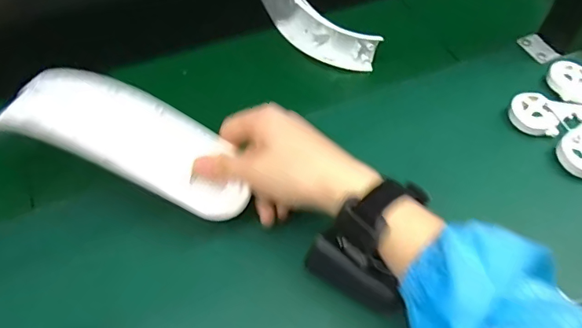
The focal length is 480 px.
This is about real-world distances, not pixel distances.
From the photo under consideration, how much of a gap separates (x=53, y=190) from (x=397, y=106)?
0.322 metres

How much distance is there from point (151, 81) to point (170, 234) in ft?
0.634

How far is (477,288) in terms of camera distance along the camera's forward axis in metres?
0.245

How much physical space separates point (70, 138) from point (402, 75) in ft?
1.059

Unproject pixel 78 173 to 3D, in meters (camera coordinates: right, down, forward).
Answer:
(-0.168, 0.007, 0.405)

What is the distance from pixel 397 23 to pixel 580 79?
0.207 metres

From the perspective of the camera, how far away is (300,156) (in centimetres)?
33.2

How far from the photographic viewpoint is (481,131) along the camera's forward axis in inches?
18.34

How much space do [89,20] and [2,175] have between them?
0.777 meters

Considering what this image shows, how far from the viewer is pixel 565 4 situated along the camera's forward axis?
1.652ft

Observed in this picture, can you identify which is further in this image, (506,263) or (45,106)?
(45,106)

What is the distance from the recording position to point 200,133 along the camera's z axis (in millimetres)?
377

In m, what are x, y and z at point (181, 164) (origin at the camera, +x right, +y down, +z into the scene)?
(-0.080, 0.000, 0.367)

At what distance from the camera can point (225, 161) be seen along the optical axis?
14.29 inches

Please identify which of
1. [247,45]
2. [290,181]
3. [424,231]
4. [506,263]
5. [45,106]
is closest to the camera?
[506,263]

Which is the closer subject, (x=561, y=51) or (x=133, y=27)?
(x=561, y=51)

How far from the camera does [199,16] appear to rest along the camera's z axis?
4.127 feet

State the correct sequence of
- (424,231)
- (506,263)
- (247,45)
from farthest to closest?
(247,45) > (424,231) > (506,263)

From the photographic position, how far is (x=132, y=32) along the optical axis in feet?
3.940

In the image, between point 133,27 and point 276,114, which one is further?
point 133,27

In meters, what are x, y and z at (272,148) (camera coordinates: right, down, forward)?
(-0.012, -0.011, 0.340)

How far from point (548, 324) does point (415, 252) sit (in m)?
0.079

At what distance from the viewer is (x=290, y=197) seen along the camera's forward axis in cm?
32.8
